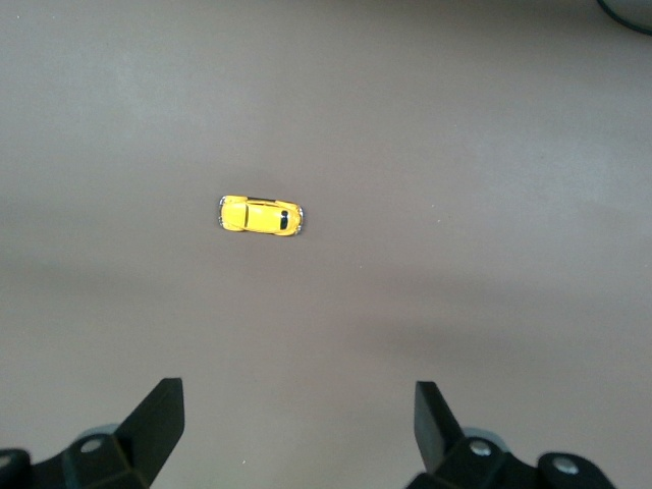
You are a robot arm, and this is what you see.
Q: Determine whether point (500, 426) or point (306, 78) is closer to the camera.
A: point (306, 78)
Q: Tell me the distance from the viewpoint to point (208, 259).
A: roughly 56.0 centimetres
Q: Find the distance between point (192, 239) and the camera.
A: roughly 55.5 centimetres
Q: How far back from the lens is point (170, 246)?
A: roughly 55.6 centimetres
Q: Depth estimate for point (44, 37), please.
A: roughly 50.6 centimetres
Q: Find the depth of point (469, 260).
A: roughly 56.5 centimetres
